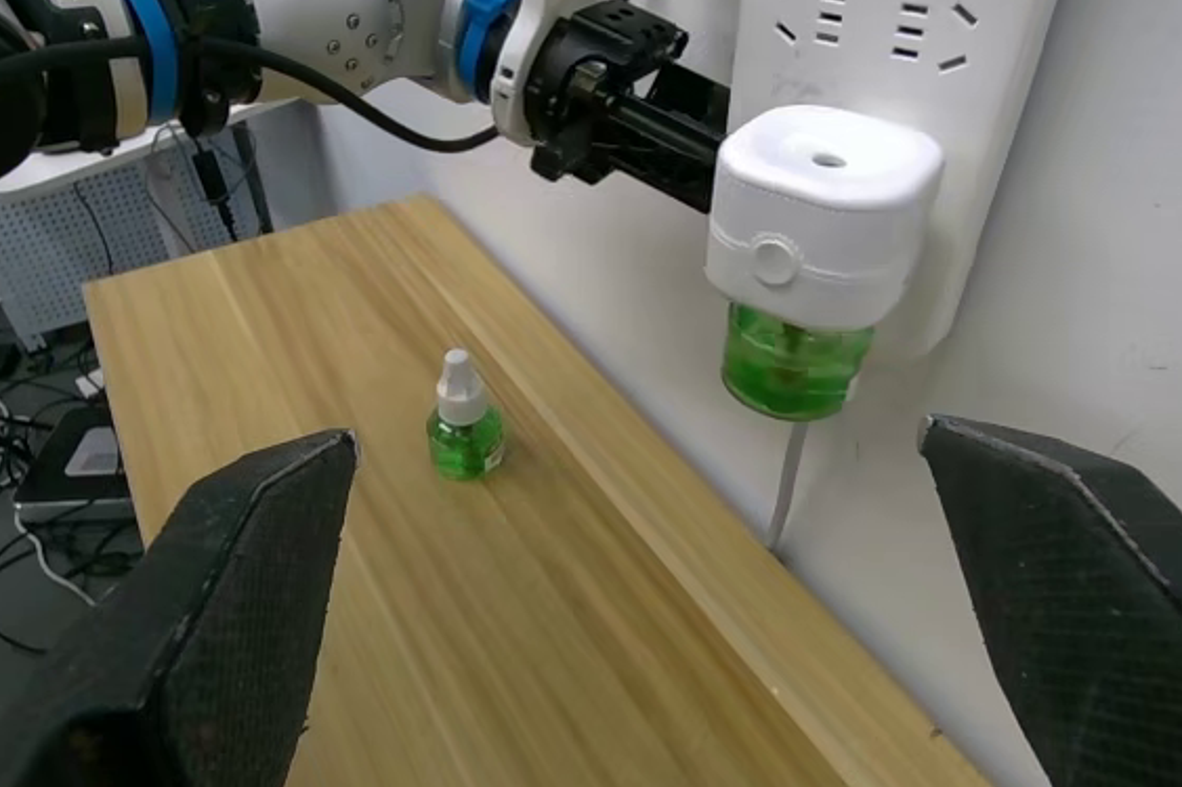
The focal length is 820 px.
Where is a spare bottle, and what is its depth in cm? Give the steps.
Location: (462, 427)
Opposite edges: (431, 414), (500, 414)
Size in pixels = 500 − 431 = 69 px
Real size ≈ 3.9 cm
Depth = focal length × real size ÷ size in pixels = 820 × 3.9 ÷ 69 = 46.3 cm
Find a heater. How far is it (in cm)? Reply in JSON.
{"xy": [826, 210], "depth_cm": 21.5}
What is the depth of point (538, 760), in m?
0.347
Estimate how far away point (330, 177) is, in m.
1.006
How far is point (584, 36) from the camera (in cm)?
27.7
